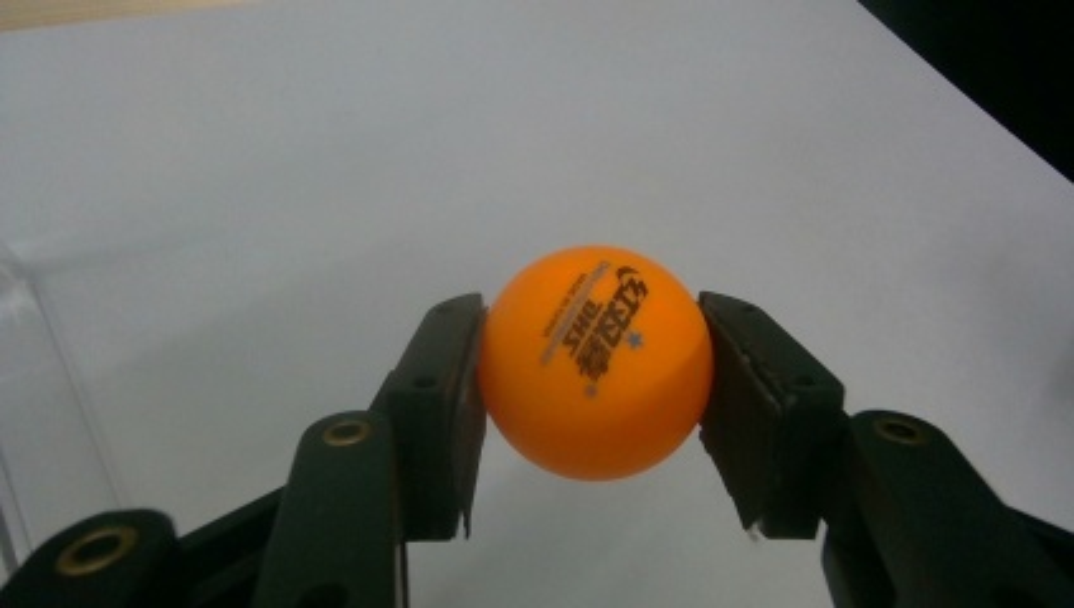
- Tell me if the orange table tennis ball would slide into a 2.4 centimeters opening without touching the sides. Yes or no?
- no
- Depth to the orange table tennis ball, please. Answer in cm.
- 7.9 centimeters from the camera.
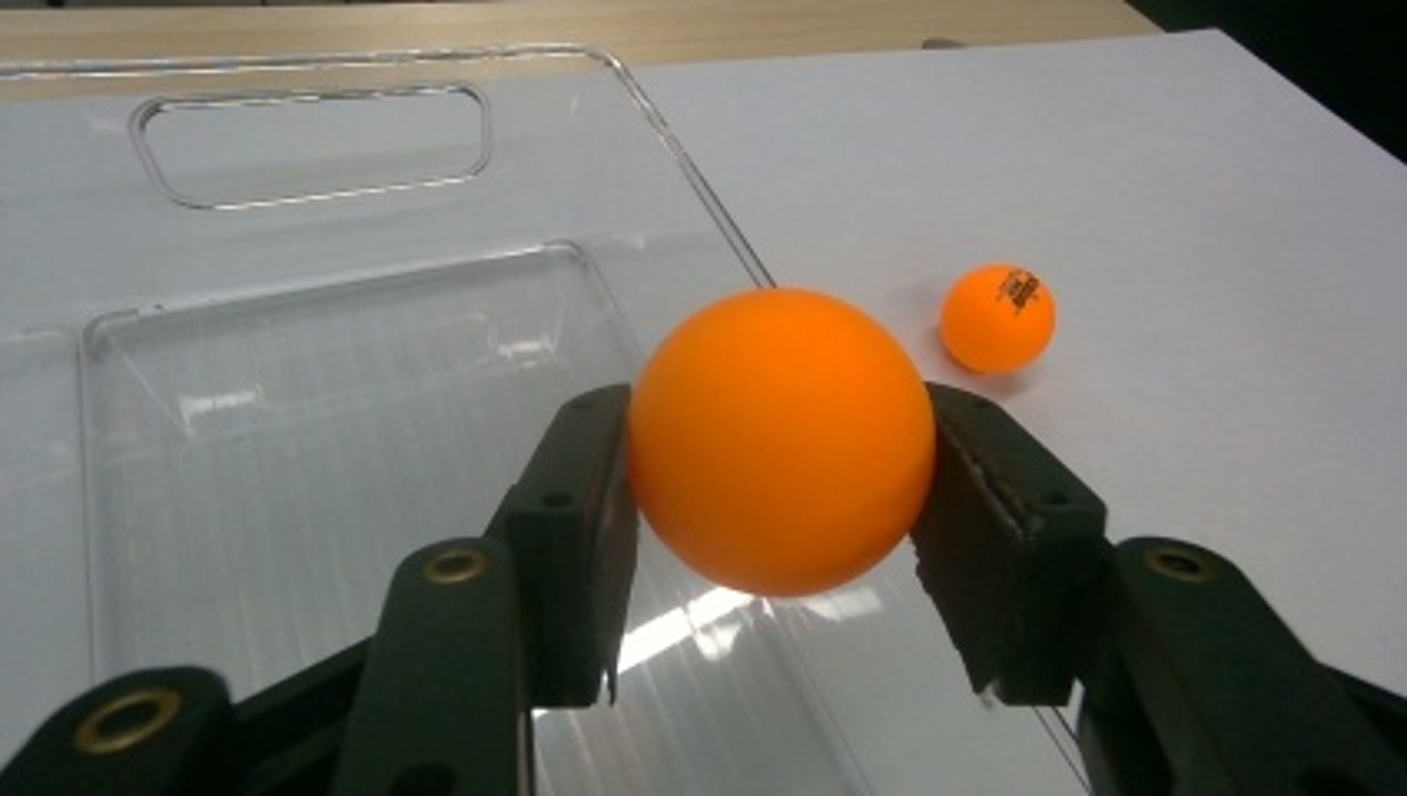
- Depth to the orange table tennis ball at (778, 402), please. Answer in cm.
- 7.3 centimeters from the camera.
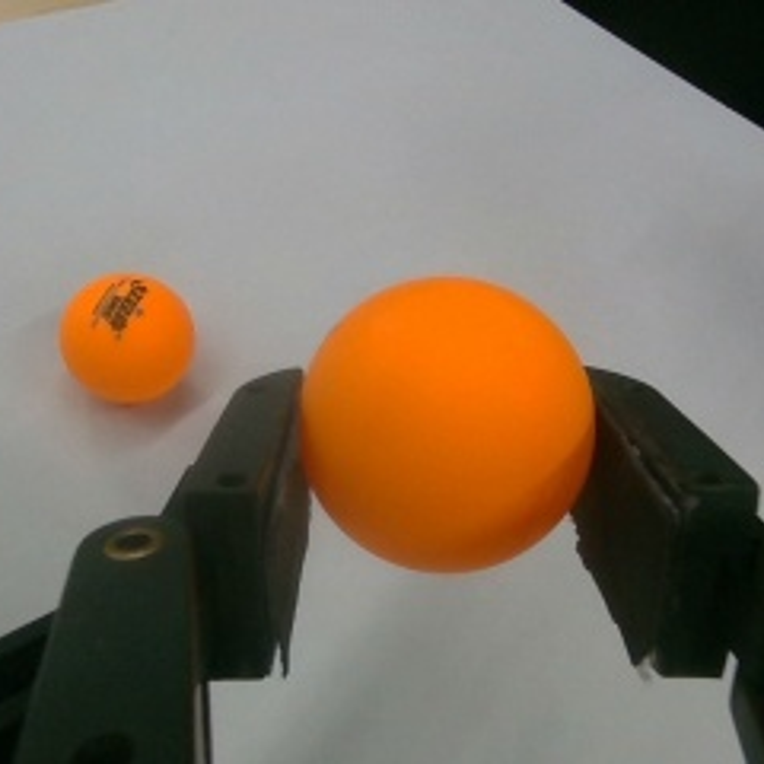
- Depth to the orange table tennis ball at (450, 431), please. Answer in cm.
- 7.1 centimeters from the camera.
